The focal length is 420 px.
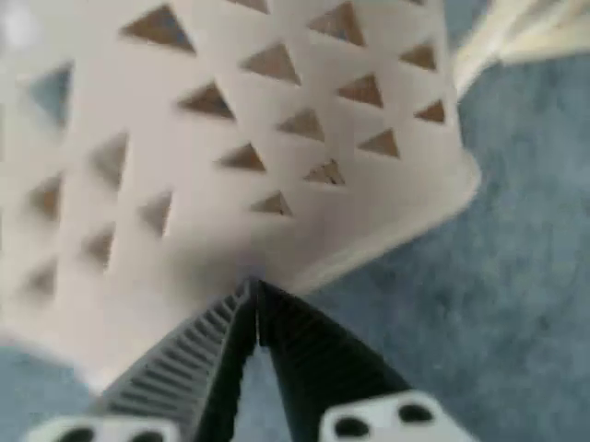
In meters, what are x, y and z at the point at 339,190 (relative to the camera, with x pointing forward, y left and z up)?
(0.129, -0.016, 0.008)

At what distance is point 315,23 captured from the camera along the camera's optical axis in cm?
10.9

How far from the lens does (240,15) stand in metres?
0.105

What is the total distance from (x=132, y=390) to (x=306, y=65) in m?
0.088

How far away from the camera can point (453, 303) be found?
0.465 ft

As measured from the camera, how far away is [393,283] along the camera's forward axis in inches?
5.51

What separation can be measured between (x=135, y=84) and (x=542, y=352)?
15.7cm

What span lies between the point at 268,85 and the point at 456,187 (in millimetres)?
64

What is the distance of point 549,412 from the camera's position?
15.5 cm

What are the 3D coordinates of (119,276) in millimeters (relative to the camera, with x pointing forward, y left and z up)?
(133, 53, -19)

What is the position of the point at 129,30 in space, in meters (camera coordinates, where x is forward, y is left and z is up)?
(0.103, 0.038, 0.046)

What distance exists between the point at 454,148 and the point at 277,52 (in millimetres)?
59

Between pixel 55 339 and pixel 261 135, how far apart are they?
3.68 inches

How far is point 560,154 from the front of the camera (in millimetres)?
125

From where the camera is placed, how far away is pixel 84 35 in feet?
0.333

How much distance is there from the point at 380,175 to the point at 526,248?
54 mm

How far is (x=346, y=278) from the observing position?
140 millimetres

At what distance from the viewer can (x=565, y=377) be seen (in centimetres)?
15.0
